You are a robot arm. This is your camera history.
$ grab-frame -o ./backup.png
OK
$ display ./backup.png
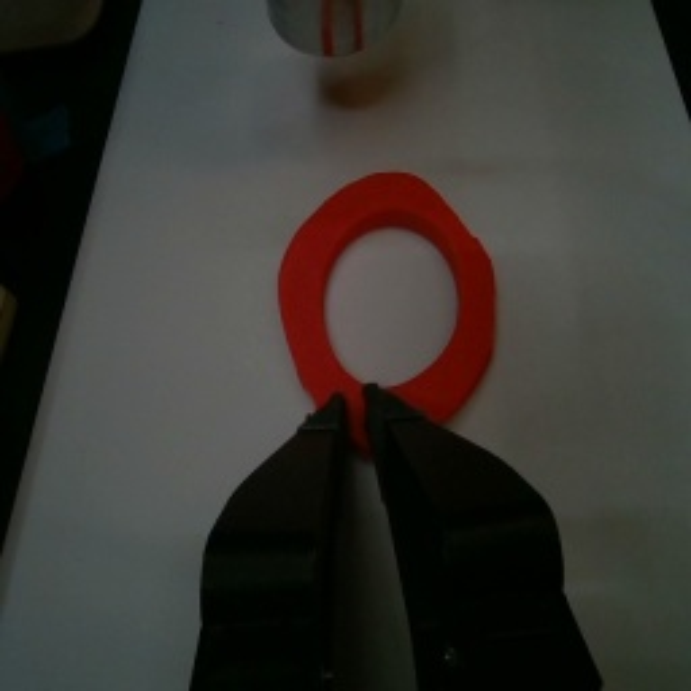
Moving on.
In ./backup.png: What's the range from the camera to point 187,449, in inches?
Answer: about 5.8 inches
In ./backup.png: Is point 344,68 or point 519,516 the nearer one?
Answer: point 519,516
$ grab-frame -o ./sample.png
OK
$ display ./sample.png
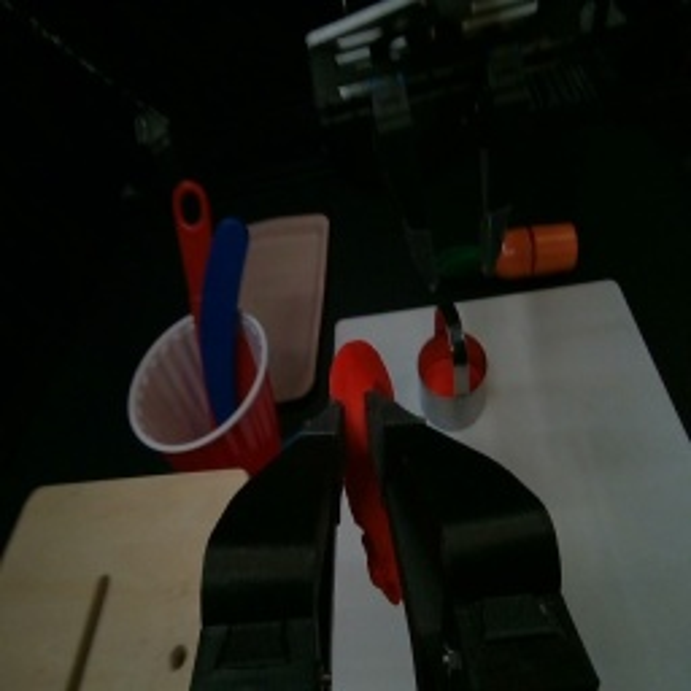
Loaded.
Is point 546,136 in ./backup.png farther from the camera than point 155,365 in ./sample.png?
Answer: no
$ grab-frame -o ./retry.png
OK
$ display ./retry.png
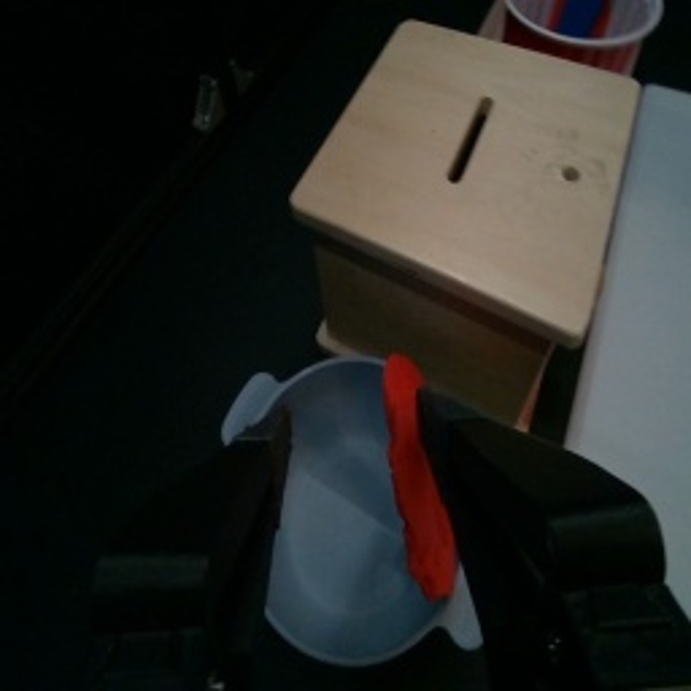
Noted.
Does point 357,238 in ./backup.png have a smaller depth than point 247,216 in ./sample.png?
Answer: yes
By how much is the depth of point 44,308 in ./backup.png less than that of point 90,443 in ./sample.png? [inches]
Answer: 10.4 inches
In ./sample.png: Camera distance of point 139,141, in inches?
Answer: about 26.0 inches
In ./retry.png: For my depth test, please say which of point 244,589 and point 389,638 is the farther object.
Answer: point 389,638
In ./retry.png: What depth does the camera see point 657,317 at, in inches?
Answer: about 11.1 inches
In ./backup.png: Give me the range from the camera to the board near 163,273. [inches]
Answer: about 6.7 inches
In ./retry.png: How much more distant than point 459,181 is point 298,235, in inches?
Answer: about 5.5 inches
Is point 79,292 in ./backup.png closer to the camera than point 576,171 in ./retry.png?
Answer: yes
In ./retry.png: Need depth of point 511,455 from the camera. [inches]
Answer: about 3.7 inches
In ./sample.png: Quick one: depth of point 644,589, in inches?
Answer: about 10.5 inches
